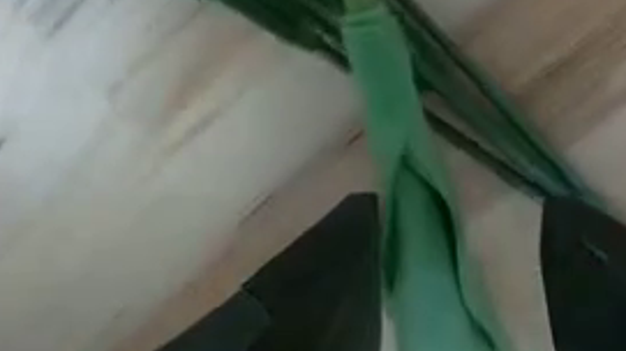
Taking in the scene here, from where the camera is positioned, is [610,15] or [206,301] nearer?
[610,15]

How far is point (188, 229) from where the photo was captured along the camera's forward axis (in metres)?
0.142

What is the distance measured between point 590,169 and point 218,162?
0.066 metres

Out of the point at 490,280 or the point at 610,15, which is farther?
the point at 490,280

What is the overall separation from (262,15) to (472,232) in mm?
54

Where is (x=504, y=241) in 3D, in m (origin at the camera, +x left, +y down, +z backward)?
(-0.035, 0.012, -0.135)

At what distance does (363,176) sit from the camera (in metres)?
0.133

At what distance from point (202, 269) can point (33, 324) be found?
37 mm

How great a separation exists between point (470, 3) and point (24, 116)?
0.260ft

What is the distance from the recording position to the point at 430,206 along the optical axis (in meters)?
0.123

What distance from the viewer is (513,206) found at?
0.132 meters

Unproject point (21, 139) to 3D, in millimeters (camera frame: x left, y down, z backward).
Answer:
(51, -7, -138)

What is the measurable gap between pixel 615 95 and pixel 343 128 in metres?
0.047

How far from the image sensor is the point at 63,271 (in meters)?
0.149

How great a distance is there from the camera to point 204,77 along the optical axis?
0.422 ft

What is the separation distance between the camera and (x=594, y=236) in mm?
87

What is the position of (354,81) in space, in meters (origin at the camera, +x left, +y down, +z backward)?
(-0.007, -0.016, -0.125)

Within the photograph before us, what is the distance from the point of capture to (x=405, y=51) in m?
0.115

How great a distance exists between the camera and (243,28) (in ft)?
0.406

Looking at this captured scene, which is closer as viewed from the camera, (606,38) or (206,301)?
(606,38)

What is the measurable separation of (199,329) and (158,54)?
2.69 inches
